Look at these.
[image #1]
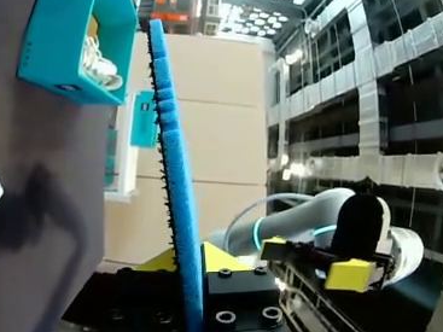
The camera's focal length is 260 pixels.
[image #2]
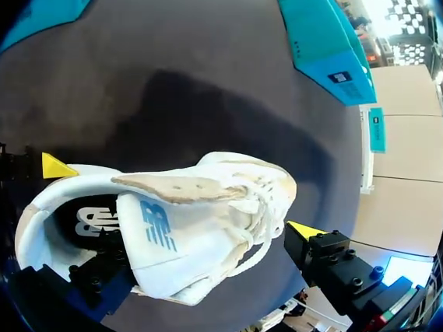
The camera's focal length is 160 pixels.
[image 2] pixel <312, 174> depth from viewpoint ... 0.3 meters
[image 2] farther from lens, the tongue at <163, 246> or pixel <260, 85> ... Pixel <260, 85>
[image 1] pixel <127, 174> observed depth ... 1.7 meters
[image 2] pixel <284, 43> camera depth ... 0.3 meters
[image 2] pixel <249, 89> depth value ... 0.2 meters
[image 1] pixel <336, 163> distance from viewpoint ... 6.5 meters
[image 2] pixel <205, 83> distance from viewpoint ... 0.2 meters
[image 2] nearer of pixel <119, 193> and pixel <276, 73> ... Pixel <119, 193>
